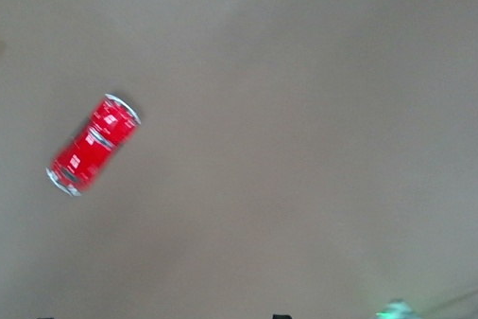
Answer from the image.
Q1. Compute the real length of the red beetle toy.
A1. approx. 11.9 cm

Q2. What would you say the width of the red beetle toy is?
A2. approx. 4.3 cm

